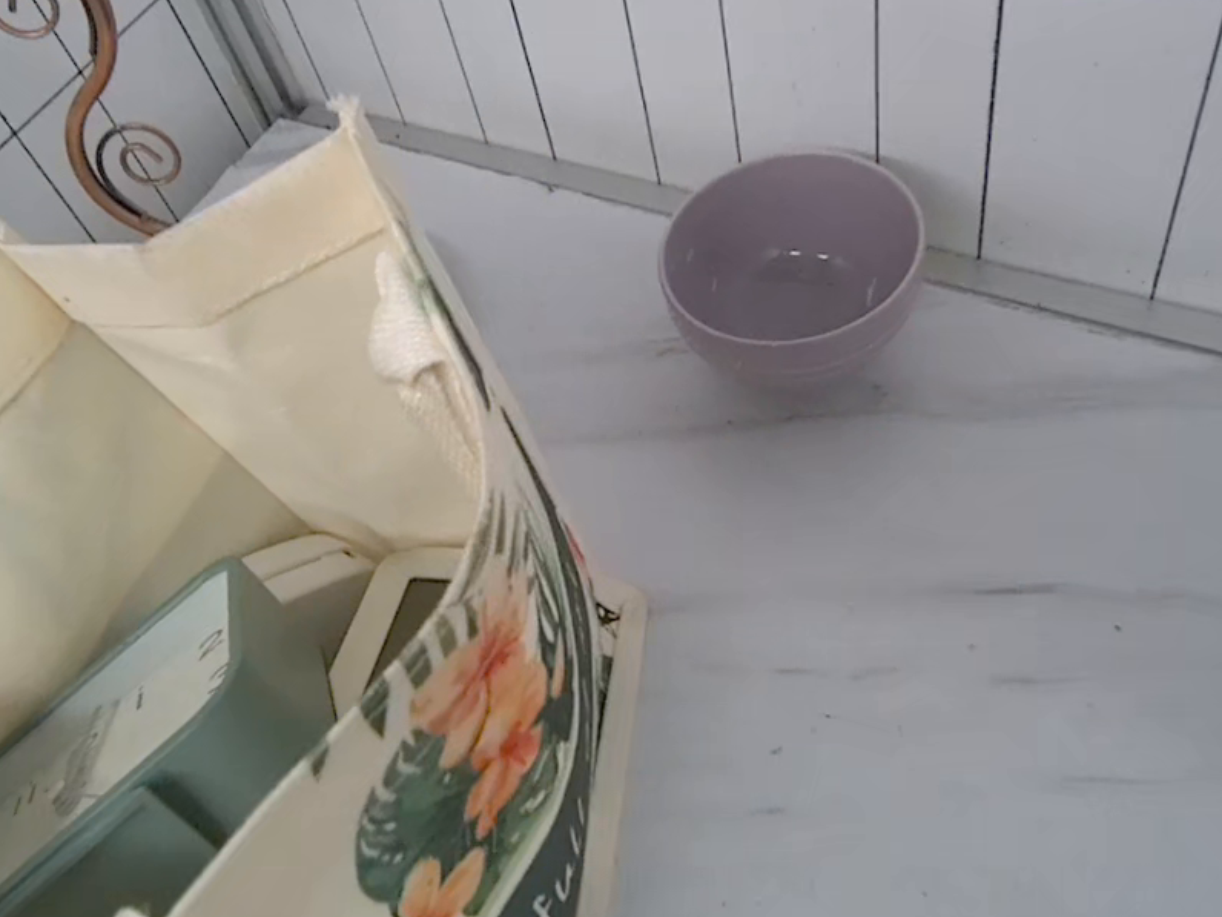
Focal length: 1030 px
I need the width of the lilac bowl. Use inches. Answer: My estimate is 4.5 inches.
